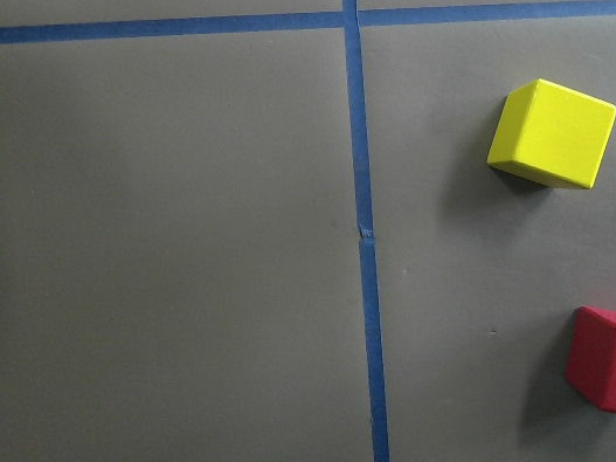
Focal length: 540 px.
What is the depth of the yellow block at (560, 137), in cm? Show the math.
True size ≈ 6.3 cm
Opposite edges: (500, 118), (603, 151)
Size in pixels = √((603 − 500)² + (151 − 118)²) = 108 px
Depth = focal length × true size / size in pixels = 540 × 6.3 / 108 = 31.5 cm
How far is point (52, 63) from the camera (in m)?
0.321
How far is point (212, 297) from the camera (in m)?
0.332
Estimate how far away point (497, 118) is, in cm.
34.6
